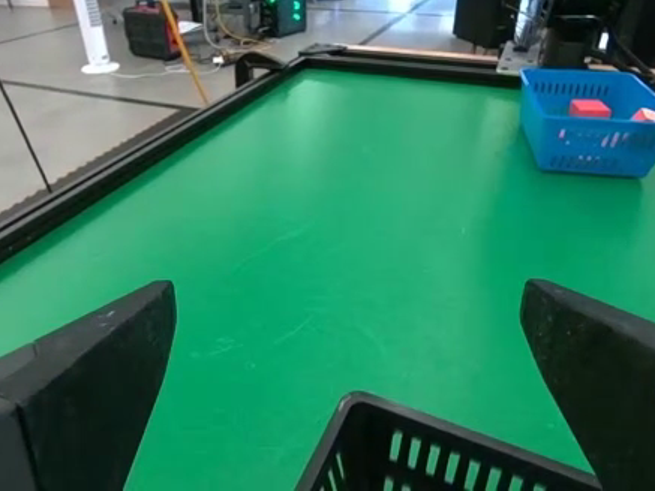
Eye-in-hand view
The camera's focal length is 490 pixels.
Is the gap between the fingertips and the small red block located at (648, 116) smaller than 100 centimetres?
yep
